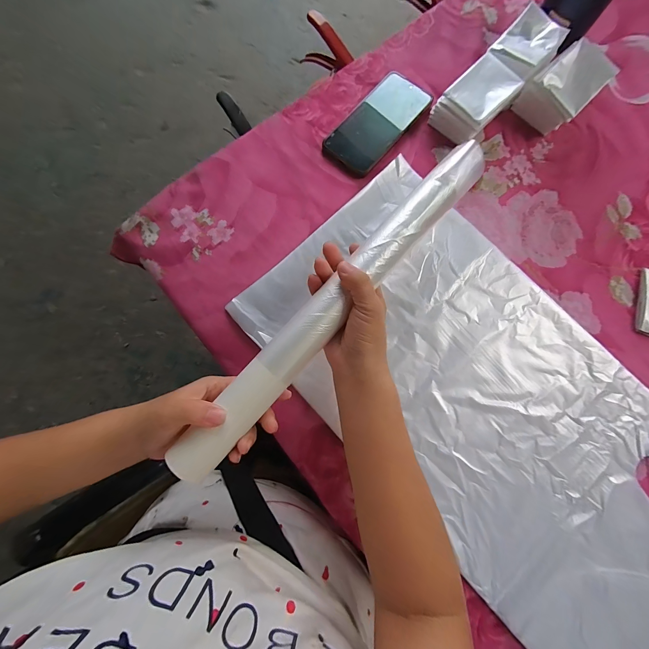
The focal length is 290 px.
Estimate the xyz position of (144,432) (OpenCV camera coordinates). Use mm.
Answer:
(-147, 88, 237)

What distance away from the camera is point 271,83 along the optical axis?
111.6 cm

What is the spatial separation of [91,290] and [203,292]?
90.8 centimetres

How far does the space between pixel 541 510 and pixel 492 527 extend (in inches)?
2.32

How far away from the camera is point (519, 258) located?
1.229ft

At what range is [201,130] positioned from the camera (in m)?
1.142

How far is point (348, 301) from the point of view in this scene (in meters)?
0.263

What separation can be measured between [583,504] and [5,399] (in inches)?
56.75

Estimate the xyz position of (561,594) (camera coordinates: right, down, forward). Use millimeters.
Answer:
(252, 287, 308)

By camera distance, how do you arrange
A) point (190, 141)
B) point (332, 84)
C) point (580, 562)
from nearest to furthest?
point (580, 562) < point (332, 84) < point (190, 141)

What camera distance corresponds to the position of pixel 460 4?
44.8 cm

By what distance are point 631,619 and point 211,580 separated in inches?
17.08

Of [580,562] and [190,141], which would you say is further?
[190,141]

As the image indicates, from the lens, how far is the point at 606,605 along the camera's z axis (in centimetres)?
30.6

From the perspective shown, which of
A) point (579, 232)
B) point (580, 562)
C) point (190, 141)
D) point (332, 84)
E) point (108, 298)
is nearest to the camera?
point (580, 562)

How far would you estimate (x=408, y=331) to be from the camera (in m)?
0.353

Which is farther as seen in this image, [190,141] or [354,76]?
[190,141]

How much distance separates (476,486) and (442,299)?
0.708 ft

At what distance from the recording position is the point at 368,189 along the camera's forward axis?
14.83 inches

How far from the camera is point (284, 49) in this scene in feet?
3.485

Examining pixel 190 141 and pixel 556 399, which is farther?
pixel 190 141

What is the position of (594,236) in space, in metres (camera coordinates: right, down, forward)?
(0.352, -0.115, 0.378)

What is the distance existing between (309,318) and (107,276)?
1075 mm
